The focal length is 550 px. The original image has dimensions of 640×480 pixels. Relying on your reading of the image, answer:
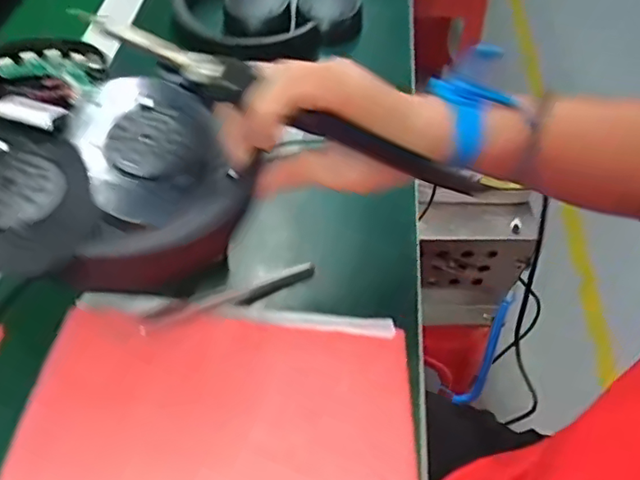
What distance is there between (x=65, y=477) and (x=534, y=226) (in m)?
0.557

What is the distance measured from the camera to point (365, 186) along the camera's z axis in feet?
1.007

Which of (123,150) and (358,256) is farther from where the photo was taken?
(358,256)

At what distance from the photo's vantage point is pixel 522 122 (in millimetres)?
341

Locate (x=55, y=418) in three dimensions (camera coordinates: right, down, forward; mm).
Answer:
(-154, 104, 319)

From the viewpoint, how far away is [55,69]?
1.067ft

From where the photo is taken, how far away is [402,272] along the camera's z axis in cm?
55.3

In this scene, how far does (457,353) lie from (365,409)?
51.3cm

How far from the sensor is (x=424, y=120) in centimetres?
31.4

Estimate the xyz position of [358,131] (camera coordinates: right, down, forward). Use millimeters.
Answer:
(20, -56, 286)

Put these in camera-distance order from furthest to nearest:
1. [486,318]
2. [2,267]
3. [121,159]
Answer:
[486,318], [121,159], [2,267]

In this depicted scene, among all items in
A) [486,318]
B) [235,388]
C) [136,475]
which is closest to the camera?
[136,475]

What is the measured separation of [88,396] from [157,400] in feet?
0.135

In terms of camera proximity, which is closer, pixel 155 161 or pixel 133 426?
pixel 155 161

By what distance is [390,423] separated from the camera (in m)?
0.338

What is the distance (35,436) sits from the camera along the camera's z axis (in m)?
0.313

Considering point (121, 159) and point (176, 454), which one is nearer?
point (121, 159)

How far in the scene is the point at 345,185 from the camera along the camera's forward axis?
30.9cm

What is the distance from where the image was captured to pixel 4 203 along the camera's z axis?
23.8 cm

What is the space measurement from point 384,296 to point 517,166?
0.237 metres

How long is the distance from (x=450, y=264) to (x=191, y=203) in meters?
0.472

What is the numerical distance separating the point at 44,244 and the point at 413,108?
0.201 meters

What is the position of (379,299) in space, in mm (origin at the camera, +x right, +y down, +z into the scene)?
(61, 61, 564)
